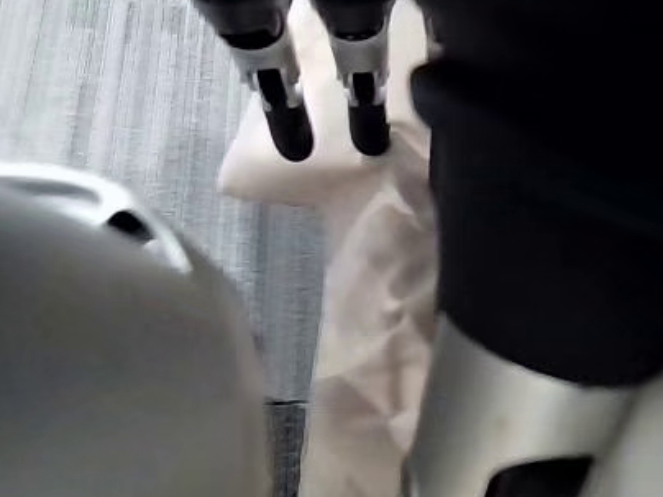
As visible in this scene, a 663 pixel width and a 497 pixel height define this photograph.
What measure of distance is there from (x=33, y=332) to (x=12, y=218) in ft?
0.074

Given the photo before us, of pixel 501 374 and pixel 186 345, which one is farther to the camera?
pixel 186 345

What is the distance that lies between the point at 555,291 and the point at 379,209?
0.426 ft

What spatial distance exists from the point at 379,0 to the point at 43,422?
0.316 ft

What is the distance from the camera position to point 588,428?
2.41 inches

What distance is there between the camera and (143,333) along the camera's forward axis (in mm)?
118

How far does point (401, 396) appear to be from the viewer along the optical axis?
0.160m

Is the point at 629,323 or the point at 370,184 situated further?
the point at 370,184

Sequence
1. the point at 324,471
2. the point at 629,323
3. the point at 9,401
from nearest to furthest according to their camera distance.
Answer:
the point at 629,323, the point at 9,401, the point at 324,471

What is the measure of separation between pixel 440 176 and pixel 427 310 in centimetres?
11.1

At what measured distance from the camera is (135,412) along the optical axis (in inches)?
4.40

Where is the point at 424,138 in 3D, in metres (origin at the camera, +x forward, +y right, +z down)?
(0.178, 0.034, -0.040)

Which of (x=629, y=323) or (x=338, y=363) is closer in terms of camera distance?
(x=629, y=323)

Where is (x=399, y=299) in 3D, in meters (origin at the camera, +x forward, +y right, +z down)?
(0.170, 0.024, 0.018)

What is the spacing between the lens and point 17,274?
0.100m

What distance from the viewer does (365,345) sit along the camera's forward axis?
16.8cm

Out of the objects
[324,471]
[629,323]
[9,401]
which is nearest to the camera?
[629,323]

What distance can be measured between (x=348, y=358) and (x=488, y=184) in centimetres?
12.3

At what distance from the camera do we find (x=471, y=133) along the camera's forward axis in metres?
0.052

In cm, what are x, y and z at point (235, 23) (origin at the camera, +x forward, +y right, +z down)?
(10.5, -2.0, -4.7)

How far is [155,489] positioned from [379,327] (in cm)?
8.2

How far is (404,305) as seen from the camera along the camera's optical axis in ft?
0.551

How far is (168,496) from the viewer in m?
0.116
